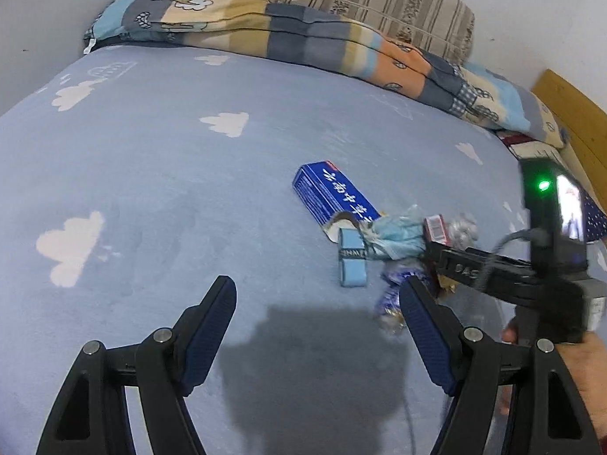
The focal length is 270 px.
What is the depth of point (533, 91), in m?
1.01
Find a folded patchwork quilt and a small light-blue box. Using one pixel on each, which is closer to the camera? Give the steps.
Folded patchwork quilt: pixel (319, 34), depth: about 63.3 cm
Small light-blue box: pixel (352, 258), depth: about 27.3 cm
Comparison: 27.3 < 63.3
Closer to the camera: small light-blue box
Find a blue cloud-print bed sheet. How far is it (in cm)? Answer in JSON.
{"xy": [165, 179], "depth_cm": 28.9}
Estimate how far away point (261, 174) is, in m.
0.34
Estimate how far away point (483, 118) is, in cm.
78.0
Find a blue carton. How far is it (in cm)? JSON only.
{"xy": [335, 197], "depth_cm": 29.8}
